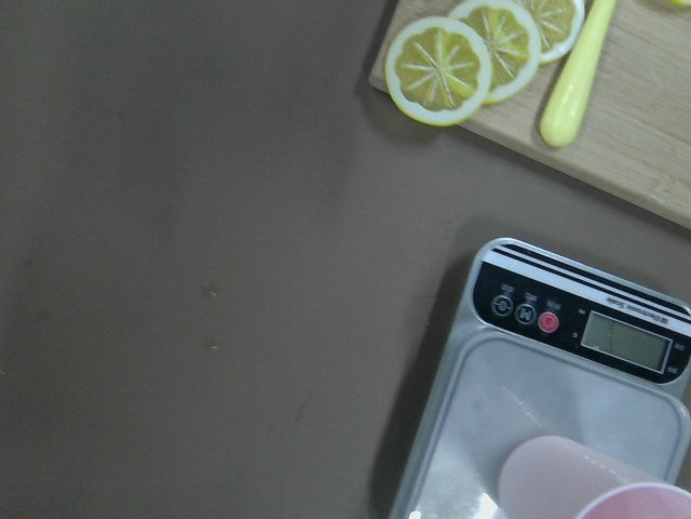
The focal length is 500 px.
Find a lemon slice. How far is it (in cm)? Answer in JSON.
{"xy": [437, 67], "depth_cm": 28.1}
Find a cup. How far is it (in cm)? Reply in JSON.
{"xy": [555, 478], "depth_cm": 23.6}
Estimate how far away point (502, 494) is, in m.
0.266
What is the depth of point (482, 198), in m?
0.309
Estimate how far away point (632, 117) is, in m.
0.298
